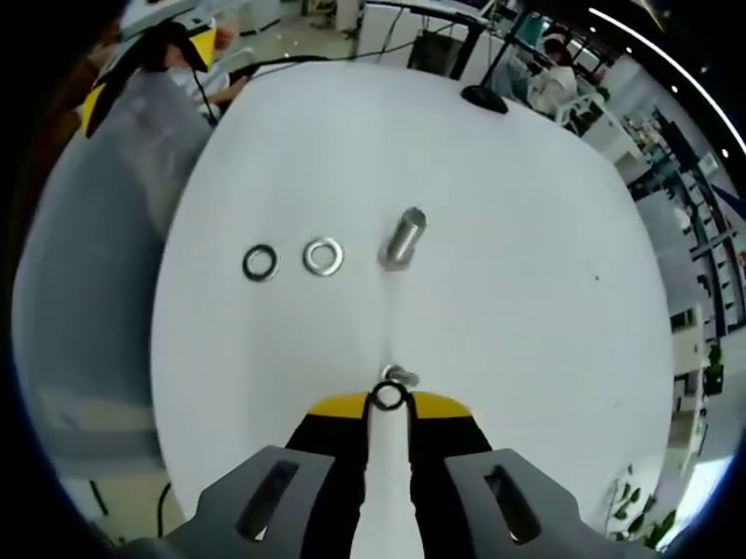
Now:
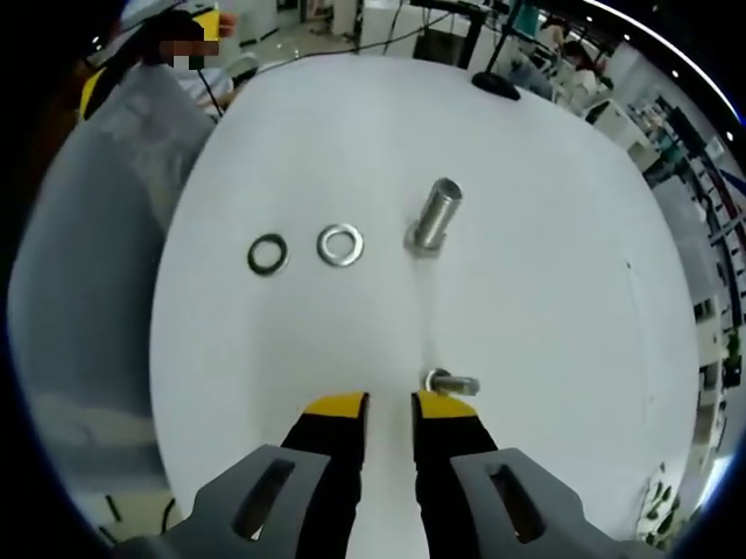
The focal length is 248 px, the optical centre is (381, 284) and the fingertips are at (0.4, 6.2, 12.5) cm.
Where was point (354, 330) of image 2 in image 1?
[333, 332]
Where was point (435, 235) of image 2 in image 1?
[405, 252]
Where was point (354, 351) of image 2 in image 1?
[332, 352]
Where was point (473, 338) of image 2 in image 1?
[433, 342]
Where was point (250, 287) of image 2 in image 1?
[243, 292]
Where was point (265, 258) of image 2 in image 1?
[258, 266]
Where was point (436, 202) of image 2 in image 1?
[404, 228]
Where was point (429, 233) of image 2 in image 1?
[399, 250]
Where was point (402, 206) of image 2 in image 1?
[379, 223]
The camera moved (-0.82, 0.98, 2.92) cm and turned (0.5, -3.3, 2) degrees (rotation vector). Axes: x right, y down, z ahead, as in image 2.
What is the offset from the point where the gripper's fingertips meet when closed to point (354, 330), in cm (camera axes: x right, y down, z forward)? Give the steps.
In image 1: (333, 332)
Lens distortion: small
Corrected for the turn = (333, 332) rotated by (-0.5, 3.3, -2) degrees = (349, 335)
Shift in x = 349 - 354 = -5 px, too small to triangulate
Depth by eye: about 16.6 cm
Right of the camera = (x - centre x) * depth / focal length = (354 - 381) * 16.6 / 248 = -1.8 cm
Down from the camera = (y - centre y) * depth / focal length = (330 - 284) * 16.6 / 248 = 3.1 cm
From the fingertips = (right, down, depth) - fingertips = (-1.8, 3.1, 16.6) - (0.4, 6.2, 12.5) = (-2.2, -3.1, 4.1) cm
Is that point where the fingertips would close? no
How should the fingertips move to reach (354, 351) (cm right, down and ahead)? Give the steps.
In image 1: (332, 352)
Lens distortion: small
Corrected for the turn = (332, 352) rotated by (-0.5, 3.3, -2) degrees = (349, 355)
Shift in x = 349 - 354 = -5 px, too small to triangulate
Depth by eye: about 16.2 cm
Right of the camera = (x - centre x) * depth / focal length = (354 - 381) * 16.2 / 248 = -1.8 cm
Down from the camera = (y - centre y) * depth / focal length = (351 - 284) * 16.2 / 248 = 4.4 cm
From the fingertips = (right, down, depth) - fingertips = (-1.8, 4.4, 16.2) - (0.4, 6.2, 12.5) = (-2.2, -1.8, 3.7) cm
Is that point where the fingertips would close? no
